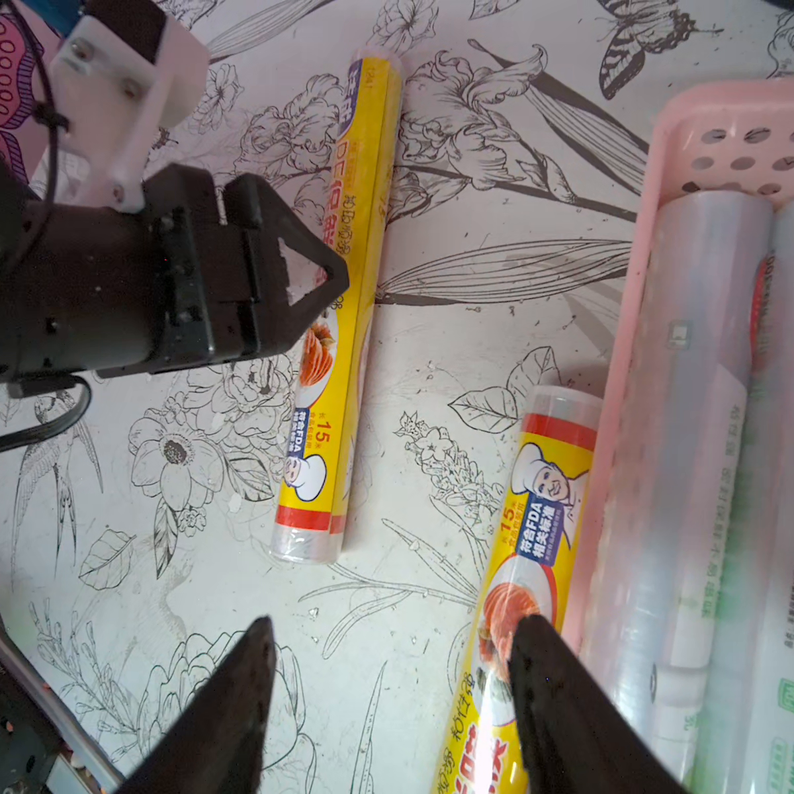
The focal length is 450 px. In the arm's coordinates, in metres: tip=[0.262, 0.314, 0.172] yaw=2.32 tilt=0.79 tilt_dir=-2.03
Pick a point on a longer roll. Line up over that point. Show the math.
Longer roll: at (534, 522)
Spot straight below the gripper: (489, 574)
Gap right in the image ≈ 0.023 m
Gap up in the image ≈ 0.023 m
Image right, in the arm's axes = (cos(yaw), sin(yaw)) = (cos(2.32), sin(2.32)) = (-0.681, 0.732)
Image up, in the arm's axes = (-sin(yaw), cos(yaw)) = (-0.732, -0.681)
Move = gap right · image right + gap up · image up = 0.023 · (-0.681, 0.732) + 0.023 · (-0.732, -0.681) = (-0.032, 0.001) m
New position = tip + move = (0.262, 0.314) + (-0.032, 0.001) = (0.230, 0.315) m
Length of the move = √((-0.032)² + 0.001²) = 0.032 m
Lined up before the move (within 0.02 m)? 0.032 ≥ 0.02, so no
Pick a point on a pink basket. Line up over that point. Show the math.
Pink basket: at (666, 136)
Spot straight below the gripper: (489, 574)
Gap right in the image ≈ 0.085 m
Gap up in the image ≈ 0.161 m
Image right, in the arm's axes = (cos(yaw), sin(yaw)) = (cos(2.32), sin(2.32)) = (-0.681, 0.732)
Image up, in the arm's axes = (-sin(yaw), cos(yaw)) = (-0.732, -0.681)
Move = gap right · image right + gap up · image up = 0.085 · (-0.681, 0.732) + 0.161 · (-0.732, -0.681) = (-0.176, -0.047) m
New position = tip + move = (0.262, 0.314) + (-0.176, -0.047) = (0.086, 0.267) m
Length of the move = √((-0.176)² + (-0.047)²) = 0.182 m
Lined up before the move (within 0.02 m)? 0.182 ≥ 0.02, so no
